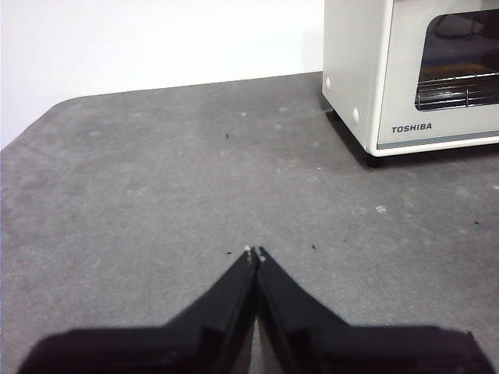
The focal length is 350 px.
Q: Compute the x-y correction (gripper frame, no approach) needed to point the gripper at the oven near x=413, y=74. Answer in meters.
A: The gripper should go 0.146 meters to the right and 0.054 meters up.
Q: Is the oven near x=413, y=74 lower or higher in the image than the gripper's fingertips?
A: In the image, the oven near x=413, y=74 appears higher than the gripper's fingertips.
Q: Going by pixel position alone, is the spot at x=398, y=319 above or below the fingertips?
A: In the frame, the spot at x=398, y=319 is below the fingertips.
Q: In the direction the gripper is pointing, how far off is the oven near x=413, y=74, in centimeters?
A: 24.2 centimeters ahead.
